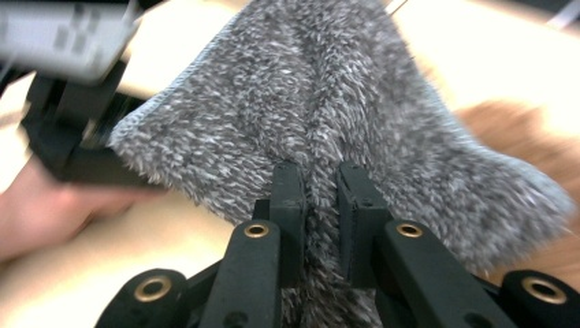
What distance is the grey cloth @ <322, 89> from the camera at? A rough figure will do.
12 centimetres.
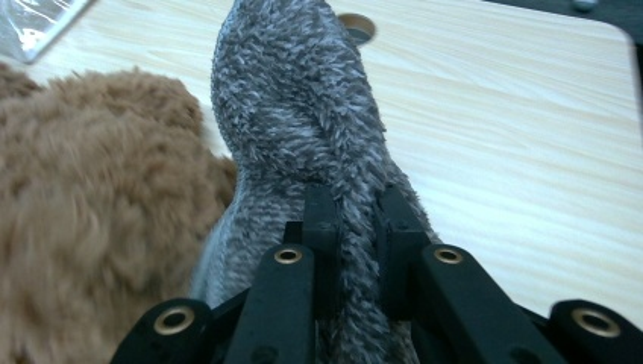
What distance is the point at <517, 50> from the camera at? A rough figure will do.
30 centimetres.
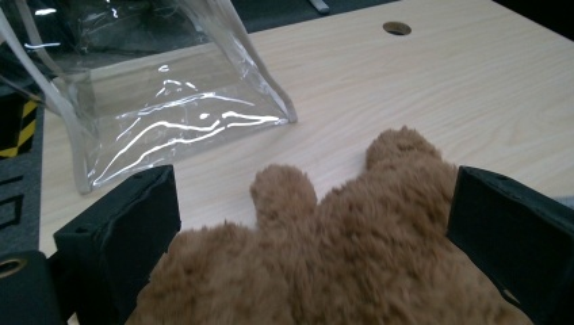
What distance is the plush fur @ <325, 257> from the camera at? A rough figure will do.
15 centimetres.
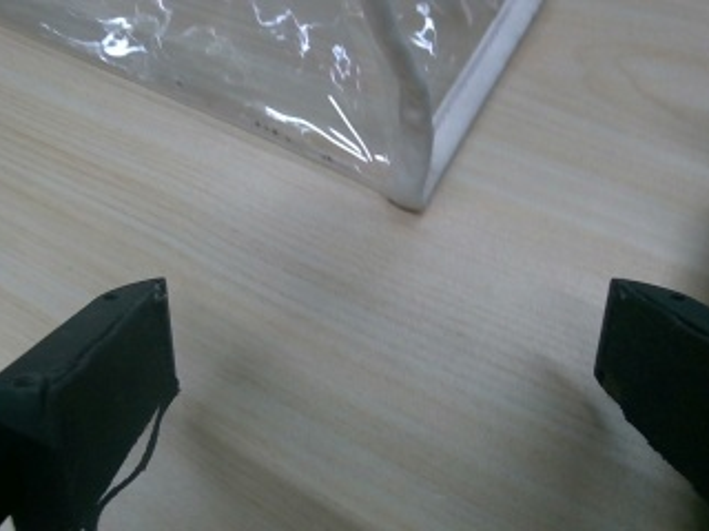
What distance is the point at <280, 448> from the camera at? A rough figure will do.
10 centimetres.
